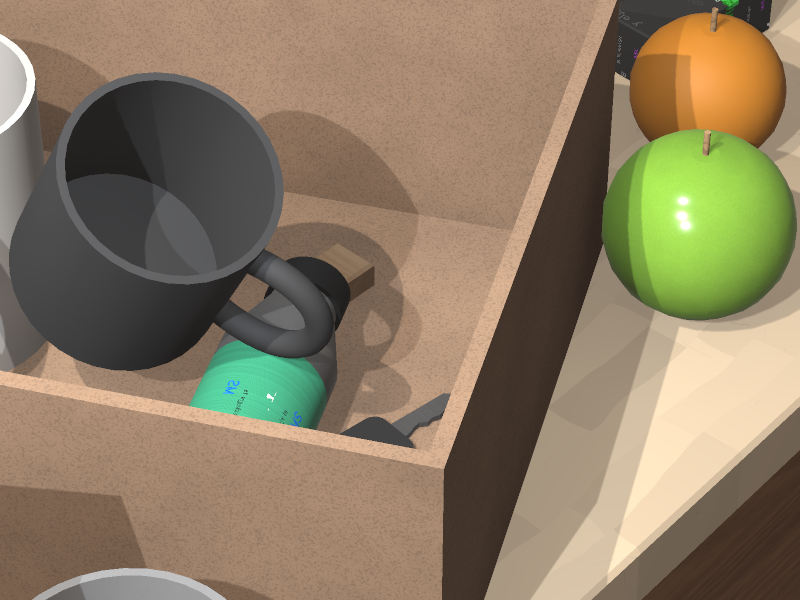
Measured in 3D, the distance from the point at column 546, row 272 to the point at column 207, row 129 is 12.8 centimeters.
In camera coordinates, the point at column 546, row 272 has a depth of 92.1 centimeters.
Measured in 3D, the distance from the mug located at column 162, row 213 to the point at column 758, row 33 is 26.8 centimeters.
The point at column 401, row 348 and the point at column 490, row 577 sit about 12.1 centimeters from each other.
